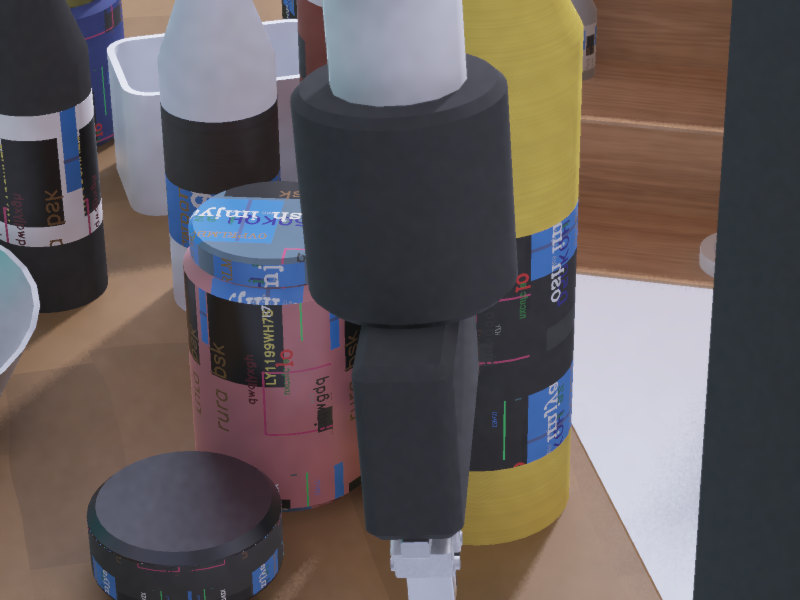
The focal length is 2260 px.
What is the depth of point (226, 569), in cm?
96.2
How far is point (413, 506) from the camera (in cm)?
70.2
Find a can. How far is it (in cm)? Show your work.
Position in the image: (186, 529)
Edge pixels: (87, 525), (281, 525)
Size in the image = 281 - 87 = 194 px
True size ≈ 8.4 cm
Distance from the camera = focal length · true size / size in the image = 2260 · 8.4 / 194 = 97.9 cm
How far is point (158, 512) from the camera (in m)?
0.981
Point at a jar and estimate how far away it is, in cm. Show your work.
Position in the image: (268, 348)
Edge pixels: (264, 182), (286, 511)
Size in the image = √((286 - 264)² + (511 - 182)²) = 330 px
True size ≈ 15.0 cm
Distance from the camera = focal length · true size / size in the image = 2260 · 15.0 / 330 = 102.7 cm
